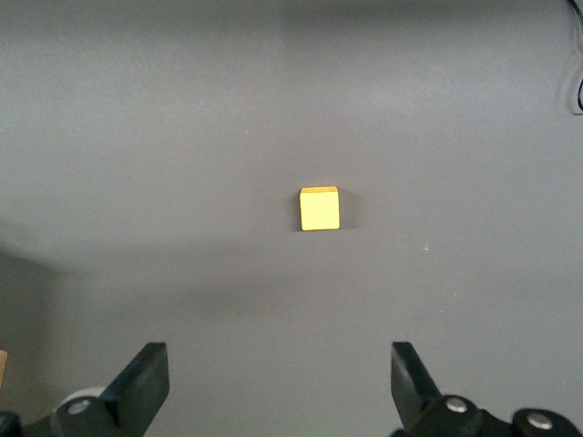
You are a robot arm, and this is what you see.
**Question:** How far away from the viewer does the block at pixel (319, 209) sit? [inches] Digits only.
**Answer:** 19.7

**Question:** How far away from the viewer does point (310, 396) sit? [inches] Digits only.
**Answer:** 24.6

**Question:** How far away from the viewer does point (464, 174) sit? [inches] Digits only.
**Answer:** 20.9

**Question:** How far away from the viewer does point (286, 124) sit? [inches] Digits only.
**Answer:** 21.0

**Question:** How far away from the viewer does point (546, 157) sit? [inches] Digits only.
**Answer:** 20.5

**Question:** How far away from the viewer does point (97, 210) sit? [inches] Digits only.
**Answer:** 22.8

